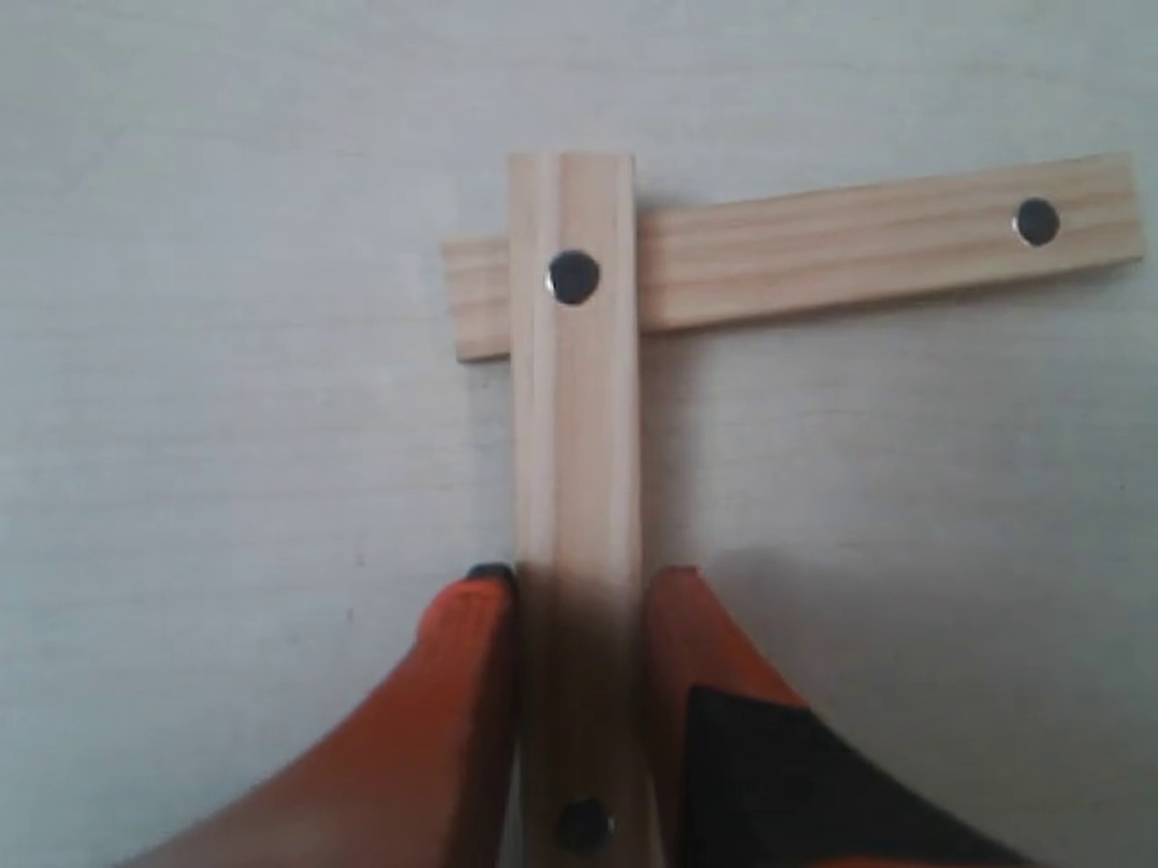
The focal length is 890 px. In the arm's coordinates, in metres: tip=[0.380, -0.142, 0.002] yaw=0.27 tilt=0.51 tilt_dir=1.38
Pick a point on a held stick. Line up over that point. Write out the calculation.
Held stick: at (576, 525)
Spot straight below the gripper: (575, 622)
Offset right in the image ≈ -0.005 m
Offset up in the image ≈ 0.015 m
Image right, in the arm's axes = (cos(yaw), sin(yaw)) = (cos(0.27), sin(0.27)) = (0.964, 0.267)
Image up, in the arm's axes = (-sin(yaw), cos(yaw)) = (-0.267, 0.964)
Move = offset right · image right + offset up · image up = -0.005 · (0.964, 0.267) + 0.015 · (-0.267, 0.964) = (-0.009, 0.013) m
Target = tip + move = (0.380, -0.142) + (-0.009, 0.013) = (0.371, -0.129) m
Length of the move = √((-0.009)² + 0.013²) = 0.016 m
Already lined up (within 0.02 m)? 0.016 < 0.02, so yes
